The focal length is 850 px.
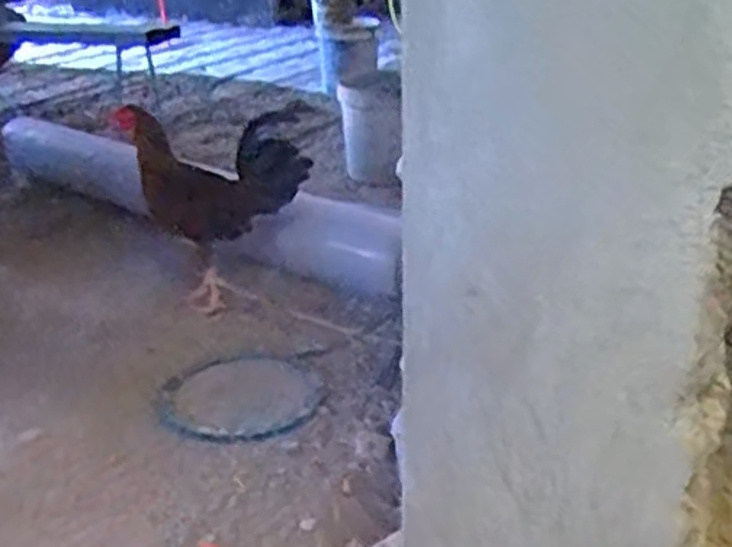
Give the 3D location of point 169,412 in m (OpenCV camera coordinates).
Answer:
(-0.356, 0.252, 1.545)

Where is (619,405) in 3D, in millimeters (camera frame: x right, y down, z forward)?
(194, 101, 657)

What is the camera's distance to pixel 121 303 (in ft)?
6.711

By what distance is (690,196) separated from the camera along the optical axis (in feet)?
1.868

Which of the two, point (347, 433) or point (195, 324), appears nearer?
point (347, 433)

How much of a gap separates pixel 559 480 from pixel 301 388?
0.969 metres

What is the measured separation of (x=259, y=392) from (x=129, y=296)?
2.058ft

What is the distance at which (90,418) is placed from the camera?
5.226 ft

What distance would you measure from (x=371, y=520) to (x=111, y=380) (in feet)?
2.296

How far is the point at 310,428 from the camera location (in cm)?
149.3

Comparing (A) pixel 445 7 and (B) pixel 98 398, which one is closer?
(A) pixel 445 7

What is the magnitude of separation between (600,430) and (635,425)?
0.092ft

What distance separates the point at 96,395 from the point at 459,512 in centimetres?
111.1

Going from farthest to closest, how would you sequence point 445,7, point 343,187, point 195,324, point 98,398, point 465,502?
point 343,187, point 195,324, point 98,398, point 465,502, point 445,7

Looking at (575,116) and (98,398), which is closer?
(575,116)

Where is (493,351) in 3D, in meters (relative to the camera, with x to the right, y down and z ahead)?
(0.100, 0.062, 0.673)

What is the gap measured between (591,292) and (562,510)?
0.700 ft

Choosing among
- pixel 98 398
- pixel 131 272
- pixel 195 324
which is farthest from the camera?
pixel 131 272

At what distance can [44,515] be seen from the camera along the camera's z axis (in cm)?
135.4

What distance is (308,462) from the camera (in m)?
1.399

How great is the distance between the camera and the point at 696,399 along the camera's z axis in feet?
2.102

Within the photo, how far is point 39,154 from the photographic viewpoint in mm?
2742

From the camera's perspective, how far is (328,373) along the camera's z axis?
67.03 inches
